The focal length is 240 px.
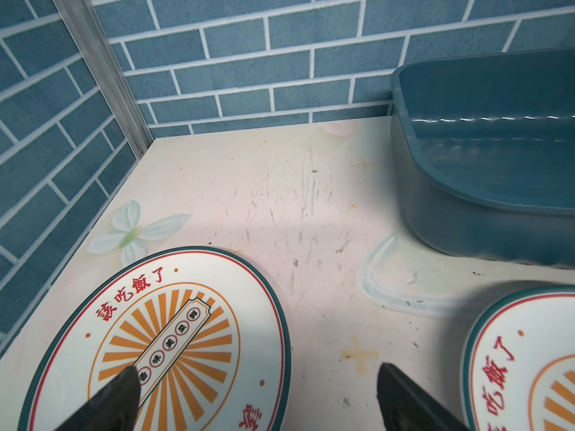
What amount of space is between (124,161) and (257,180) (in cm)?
28.5

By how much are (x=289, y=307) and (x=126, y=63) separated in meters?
0.43

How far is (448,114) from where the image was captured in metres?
0.35

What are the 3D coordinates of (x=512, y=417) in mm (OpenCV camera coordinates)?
(127, 108, 147)

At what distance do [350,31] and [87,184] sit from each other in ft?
1.41

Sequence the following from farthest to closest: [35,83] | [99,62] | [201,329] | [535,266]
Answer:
[99,62] → [35,83] → [535,266] → [201,329]

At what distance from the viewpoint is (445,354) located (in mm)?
169

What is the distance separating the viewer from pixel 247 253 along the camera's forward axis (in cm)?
23.6

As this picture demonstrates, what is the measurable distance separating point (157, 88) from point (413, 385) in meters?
0.48

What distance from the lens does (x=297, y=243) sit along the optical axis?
9.47 inches

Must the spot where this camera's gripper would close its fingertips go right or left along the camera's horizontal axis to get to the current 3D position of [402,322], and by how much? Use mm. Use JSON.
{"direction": "right", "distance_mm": 95}

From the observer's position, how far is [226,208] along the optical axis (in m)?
0.28

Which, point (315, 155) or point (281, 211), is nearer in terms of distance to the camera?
point (281, 211)

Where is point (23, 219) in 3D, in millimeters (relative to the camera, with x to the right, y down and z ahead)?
(-317, 3, 251)

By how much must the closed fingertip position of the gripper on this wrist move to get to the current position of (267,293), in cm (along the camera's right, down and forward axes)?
(-0.4, 0.0, 9.9)

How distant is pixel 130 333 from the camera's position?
0.18 meters

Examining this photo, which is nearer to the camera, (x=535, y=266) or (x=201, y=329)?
(x=201, y=329)

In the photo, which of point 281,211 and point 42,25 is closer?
point 281,211

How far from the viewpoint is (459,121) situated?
1.134 feet

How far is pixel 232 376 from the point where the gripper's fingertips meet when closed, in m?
0.08

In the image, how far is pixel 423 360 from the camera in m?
0.17

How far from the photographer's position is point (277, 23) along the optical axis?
35.0cm

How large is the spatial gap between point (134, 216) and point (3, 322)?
171 mm

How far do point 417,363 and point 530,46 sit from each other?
0.42 meters

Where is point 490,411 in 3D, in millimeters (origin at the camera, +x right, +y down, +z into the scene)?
(114, 104, 145)

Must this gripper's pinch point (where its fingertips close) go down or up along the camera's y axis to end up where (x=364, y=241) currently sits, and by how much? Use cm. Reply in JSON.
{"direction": "up", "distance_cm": 3.4}

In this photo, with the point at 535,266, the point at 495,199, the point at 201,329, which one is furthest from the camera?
the point at 535,266
